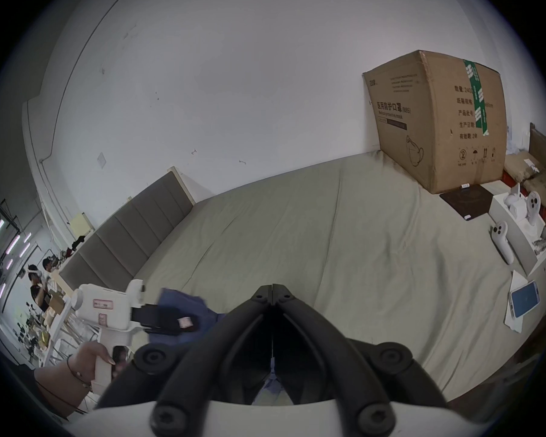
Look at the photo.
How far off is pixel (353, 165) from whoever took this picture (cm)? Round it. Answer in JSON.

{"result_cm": 84}

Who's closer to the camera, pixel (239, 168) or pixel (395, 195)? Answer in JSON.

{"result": "pixel (395, 195)"}

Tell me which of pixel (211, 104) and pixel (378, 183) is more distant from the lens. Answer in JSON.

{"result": "pixel (211, 104)"}

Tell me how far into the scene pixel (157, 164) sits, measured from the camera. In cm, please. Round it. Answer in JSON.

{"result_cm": 125}

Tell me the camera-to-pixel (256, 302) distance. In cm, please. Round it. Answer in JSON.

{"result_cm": 9}

